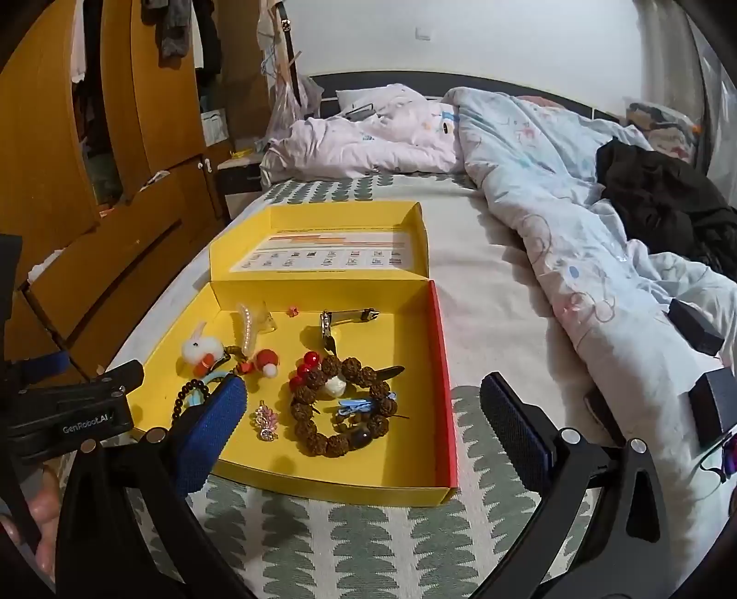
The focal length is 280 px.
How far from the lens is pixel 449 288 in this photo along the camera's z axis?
40.7 centimetres

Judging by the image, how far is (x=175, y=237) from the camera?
1081 mm

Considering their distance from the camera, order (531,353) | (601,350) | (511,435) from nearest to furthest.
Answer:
(511,435), (601,350), (531,353)

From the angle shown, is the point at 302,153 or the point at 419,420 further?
the point at 302,153

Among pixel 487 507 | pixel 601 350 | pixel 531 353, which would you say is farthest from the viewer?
pixel 531 353

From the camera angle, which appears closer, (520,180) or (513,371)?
(513,371)

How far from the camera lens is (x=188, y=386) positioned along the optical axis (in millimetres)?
266

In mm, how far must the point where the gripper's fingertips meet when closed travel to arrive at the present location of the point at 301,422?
139

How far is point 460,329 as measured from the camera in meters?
0.349

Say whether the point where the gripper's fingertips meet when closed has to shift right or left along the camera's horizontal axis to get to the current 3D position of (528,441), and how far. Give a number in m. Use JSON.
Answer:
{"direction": "right", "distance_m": 0.048}

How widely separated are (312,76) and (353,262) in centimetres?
147.5

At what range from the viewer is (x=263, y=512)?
0.612 ft

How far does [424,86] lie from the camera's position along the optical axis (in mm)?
1226

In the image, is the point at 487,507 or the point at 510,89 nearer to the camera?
the point at 487,507

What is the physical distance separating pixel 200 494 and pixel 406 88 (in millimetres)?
1548

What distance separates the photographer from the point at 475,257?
455 millimetres

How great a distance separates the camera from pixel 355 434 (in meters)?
0.221

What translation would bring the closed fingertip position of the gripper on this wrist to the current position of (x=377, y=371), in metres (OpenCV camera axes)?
(0.012, 0.039, 0.149)

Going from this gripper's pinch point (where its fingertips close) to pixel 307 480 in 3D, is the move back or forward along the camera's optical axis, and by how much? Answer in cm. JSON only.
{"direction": "forward", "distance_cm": 3.2}

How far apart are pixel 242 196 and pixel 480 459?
5.573 ft

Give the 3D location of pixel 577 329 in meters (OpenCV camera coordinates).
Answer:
(0.265, 0.041, 0.280)

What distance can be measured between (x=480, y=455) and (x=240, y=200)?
171.0 cm

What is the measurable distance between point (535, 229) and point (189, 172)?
1.602 meters

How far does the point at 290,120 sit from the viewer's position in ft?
3.691

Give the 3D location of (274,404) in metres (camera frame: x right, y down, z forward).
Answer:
(-0.093, 0.112, 0.270)

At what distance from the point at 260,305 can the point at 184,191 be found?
1308mm

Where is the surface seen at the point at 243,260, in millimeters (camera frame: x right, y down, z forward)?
(-203, -60, 447)
